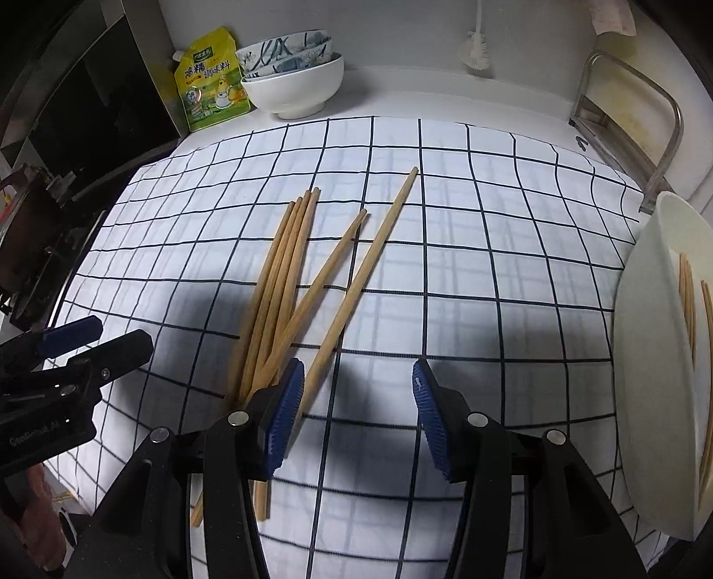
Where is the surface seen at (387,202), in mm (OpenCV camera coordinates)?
(23, -79, 203)

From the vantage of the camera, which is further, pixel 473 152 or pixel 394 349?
pixel 473 152

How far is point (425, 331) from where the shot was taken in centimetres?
15.4

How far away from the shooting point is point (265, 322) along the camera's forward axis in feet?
0.534

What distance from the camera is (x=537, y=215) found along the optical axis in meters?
0.187

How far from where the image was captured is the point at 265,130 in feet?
0.847

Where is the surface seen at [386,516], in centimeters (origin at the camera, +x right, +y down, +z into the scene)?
(1.5, 10.9, 10.9)

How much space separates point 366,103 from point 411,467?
1.335 feet

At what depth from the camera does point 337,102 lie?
31.8 centimetres

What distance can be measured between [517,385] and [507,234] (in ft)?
0.368

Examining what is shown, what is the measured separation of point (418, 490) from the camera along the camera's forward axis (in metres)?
0.114

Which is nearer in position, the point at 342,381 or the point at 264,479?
the point at 264,479

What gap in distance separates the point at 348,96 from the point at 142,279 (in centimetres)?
36.6

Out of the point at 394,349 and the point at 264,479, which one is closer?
the point at 264,479

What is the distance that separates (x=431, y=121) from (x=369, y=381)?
0.241 m

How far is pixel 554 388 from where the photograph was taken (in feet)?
0.419

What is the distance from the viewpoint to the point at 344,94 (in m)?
0.332
